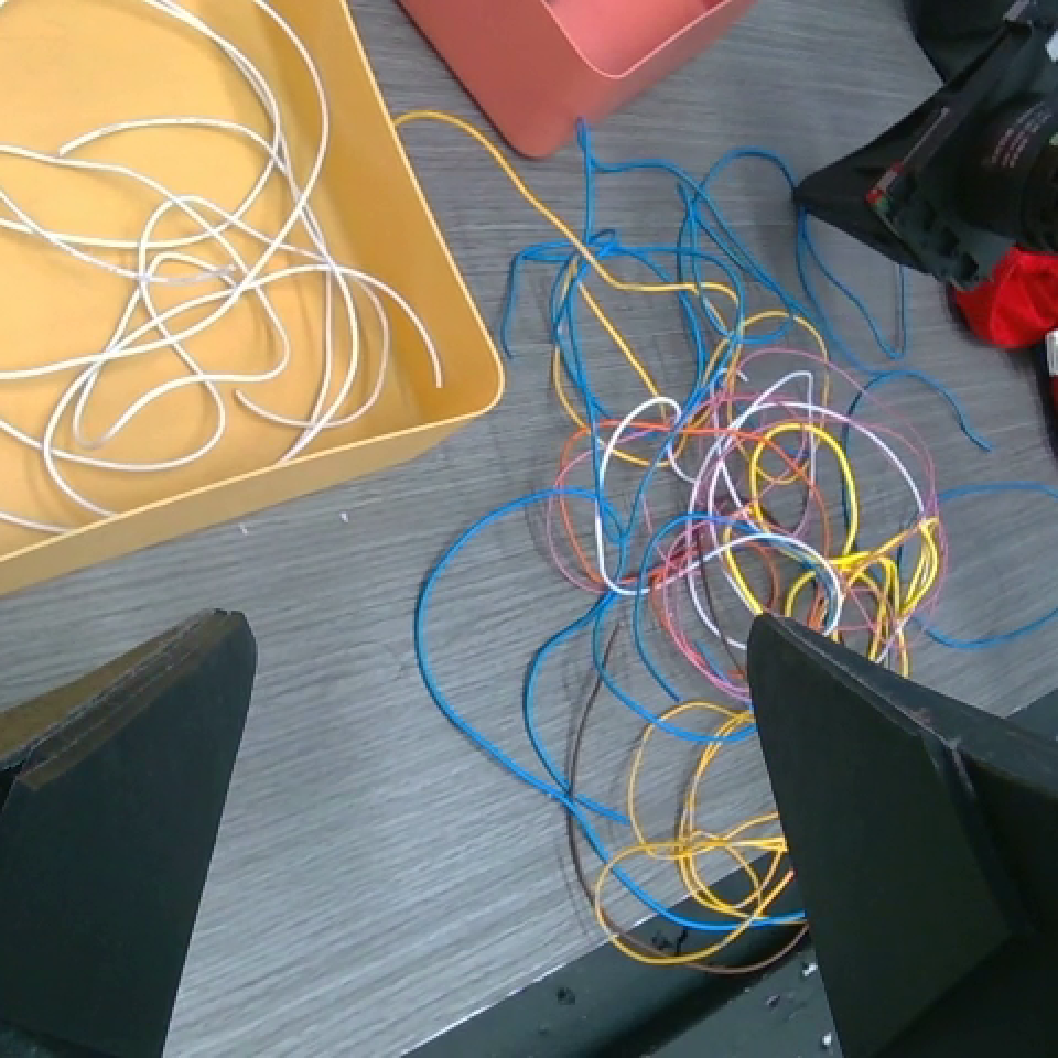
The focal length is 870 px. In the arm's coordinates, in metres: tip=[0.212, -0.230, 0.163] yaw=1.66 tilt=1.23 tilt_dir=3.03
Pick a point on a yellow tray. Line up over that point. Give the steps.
Yellow tray: pixel (62, 67)
Spot straight below the gripper: (266, 712)
Offset right in the image ≈ -0.086 m
Offset up in the image ≈ 0.201 m
Image right, in the arm's axes = (cos(yaw), sin(yaw)) = (cos(1.66), sin(1.66)) = (-0.089, 0.996)
Image up, in the arm's axes = (-sin(yaw), cos(yaw)) = (-0.996, -0.089)
Move = offset right · image right + offset up · image up = -0.086 · (-0.089, 0.996) + 0.201 · (-0.996, -0.089) = (-0.193, -0.104) m
Goal = tip + move = (0.212, -0.230) + (-0.193, -0.104) = (0.019, -0.334) m
Distance to move = √((-0.193)² + (-0.104)²) = 0.219 m
Already lined up (within 0.02 m)? 0.219 ≥ 0.02, so no
